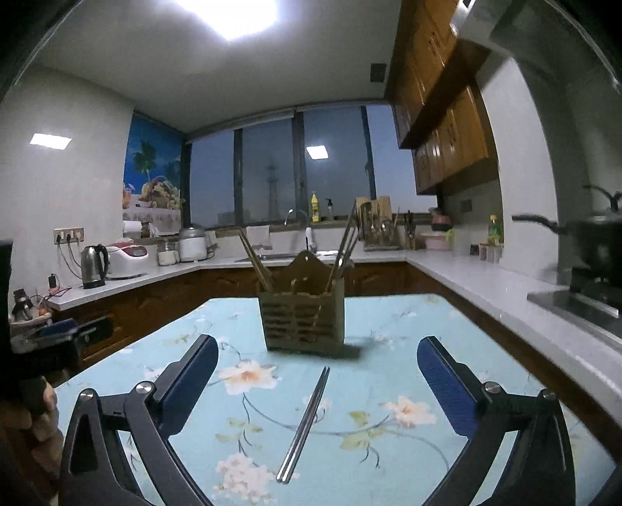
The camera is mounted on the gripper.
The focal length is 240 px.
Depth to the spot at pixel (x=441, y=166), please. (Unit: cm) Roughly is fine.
About 125 cm.
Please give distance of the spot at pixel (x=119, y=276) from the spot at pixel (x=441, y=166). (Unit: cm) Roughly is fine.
About 206 cm.
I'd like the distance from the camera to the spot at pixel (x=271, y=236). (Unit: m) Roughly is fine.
About 2.07 m.
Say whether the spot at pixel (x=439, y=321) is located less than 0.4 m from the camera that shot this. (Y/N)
N.
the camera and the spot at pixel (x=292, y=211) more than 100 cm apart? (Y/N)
Y.
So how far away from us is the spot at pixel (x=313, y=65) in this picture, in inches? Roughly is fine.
About 55 in.
